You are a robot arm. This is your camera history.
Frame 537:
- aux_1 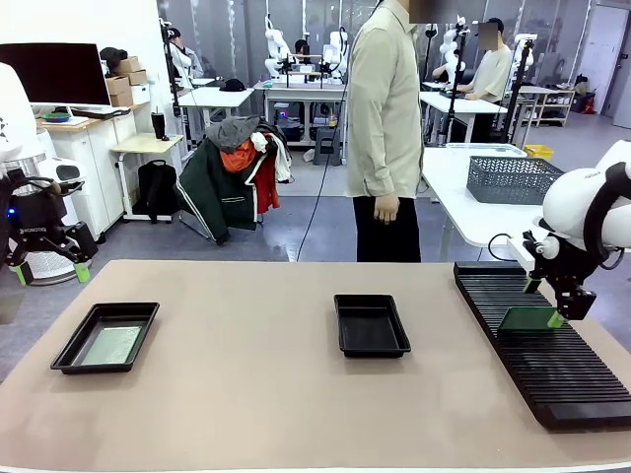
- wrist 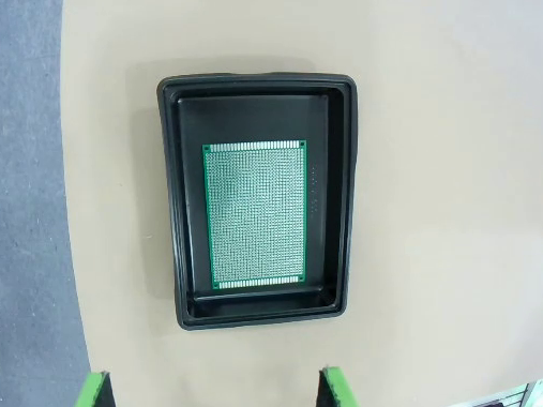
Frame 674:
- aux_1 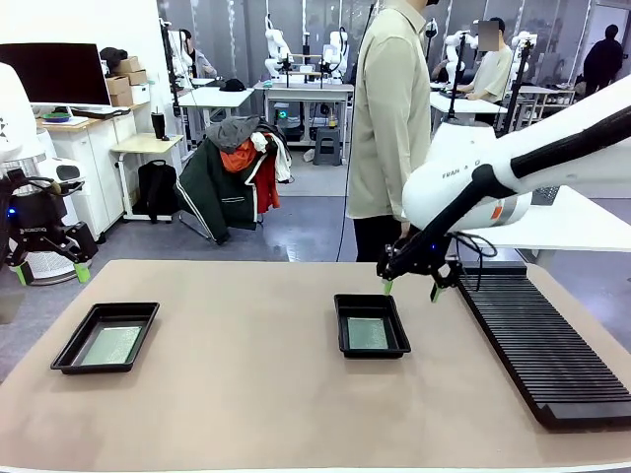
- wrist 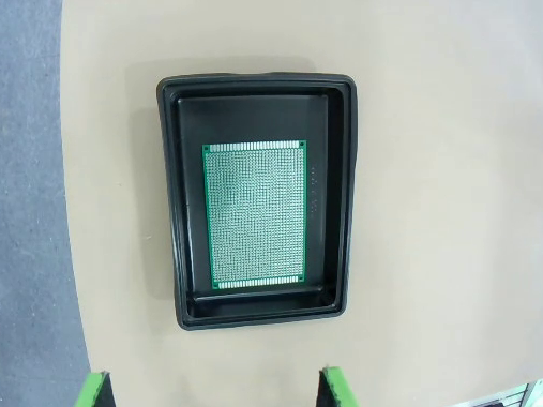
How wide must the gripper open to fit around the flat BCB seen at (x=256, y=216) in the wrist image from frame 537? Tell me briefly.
My estimate is 7.8 cm.

